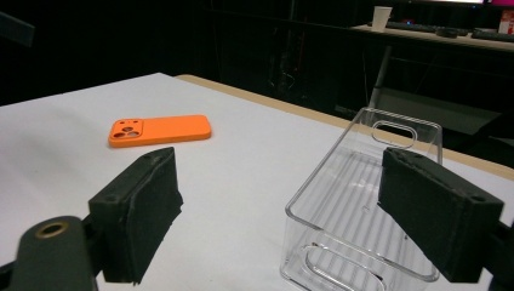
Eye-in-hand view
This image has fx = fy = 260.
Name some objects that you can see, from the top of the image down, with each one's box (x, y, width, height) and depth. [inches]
1. white paper cup: [371, 6, 21, 27], 46.4 in
2. black computer mouse: [435, 28, 23, 11], 43.2 in
3. black keyboard: [472, 30, 42, 12], 44.6 in
4. clear plastic bin: [280, 108, 162, 183], 6.7 in
5. orange smartphone: [108, 115, 103, 33], 15.7 in

